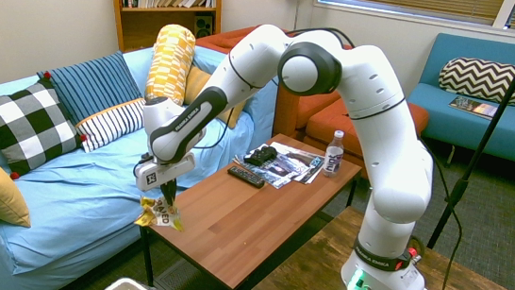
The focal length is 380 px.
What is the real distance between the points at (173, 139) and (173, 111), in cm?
12.0
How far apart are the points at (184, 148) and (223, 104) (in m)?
0.149
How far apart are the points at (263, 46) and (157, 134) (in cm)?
32.4
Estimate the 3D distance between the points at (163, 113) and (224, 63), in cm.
23.4
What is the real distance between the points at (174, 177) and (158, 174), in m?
0.058
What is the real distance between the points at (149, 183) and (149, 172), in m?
0.036
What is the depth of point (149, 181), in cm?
107.0
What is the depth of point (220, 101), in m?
0.827
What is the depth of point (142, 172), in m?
1.042
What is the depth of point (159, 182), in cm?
109.6
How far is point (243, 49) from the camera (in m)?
0.791
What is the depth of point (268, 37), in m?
0.761
